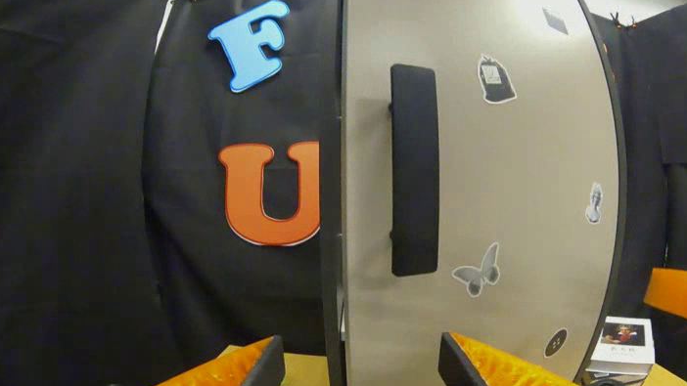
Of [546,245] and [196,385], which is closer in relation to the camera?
[196,385]

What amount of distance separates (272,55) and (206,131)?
1.044 ft

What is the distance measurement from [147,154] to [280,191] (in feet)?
1.450

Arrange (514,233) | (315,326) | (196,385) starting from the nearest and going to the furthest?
(196,385) < (514,233) < (315,326)

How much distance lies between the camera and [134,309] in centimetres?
69.3

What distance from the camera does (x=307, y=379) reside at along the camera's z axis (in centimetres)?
63.5

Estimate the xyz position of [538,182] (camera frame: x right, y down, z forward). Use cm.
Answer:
(20.6, -1.5, 28.6)

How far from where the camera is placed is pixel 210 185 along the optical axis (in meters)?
0.805

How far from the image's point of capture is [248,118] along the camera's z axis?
2.687ft

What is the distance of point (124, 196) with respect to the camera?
2.349 ft

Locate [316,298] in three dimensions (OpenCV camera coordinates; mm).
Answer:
(-74, 311, 771)

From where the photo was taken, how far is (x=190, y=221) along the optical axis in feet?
2.627

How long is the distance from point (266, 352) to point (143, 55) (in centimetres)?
101.3

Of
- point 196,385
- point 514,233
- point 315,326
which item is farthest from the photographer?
point 315,326

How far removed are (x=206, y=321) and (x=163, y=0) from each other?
3.953 feet

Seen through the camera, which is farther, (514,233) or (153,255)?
(153,255)

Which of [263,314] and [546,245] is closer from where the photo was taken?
[546,245]

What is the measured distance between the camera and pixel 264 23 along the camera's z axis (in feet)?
2.728

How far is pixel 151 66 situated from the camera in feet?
2.519

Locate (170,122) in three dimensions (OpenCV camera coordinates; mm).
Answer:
(-515, -239, 810)

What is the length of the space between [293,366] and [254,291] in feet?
0.832

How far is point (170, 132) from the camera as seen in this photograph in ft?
2.650

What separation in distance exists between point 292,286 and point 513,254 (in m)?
0.619
